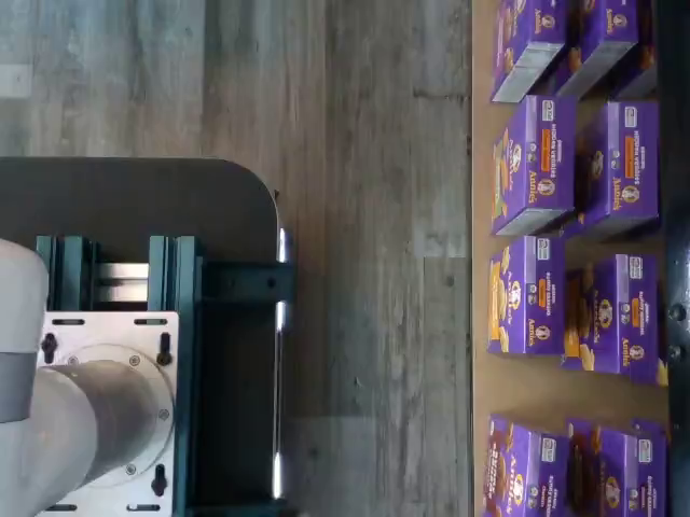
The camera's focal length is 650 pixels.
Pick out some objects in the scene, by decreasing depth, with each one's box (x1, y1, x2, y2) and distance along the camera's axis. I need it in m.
- purple box: [612, 0, 657, 99]; 0.854 m
- purple box: [492, 0, 566, 102]; 0.789 m
- purple box: [547, 0, 638, 99]; 0.786 m
- purple box: [492, 95, 576, 235]; 0.764 m
- purple box: [567, 420, 667, 517]; 0.761 m
- purple box: [563, 101, 659, 239]; 0.754 m
- purple box: [563, 254, 661, 383]; 0.752 m
- purple box: [487, 236, 565, 354]; 0.744 m
- purple box: [483, 415, 568, 517]; 0.735 m

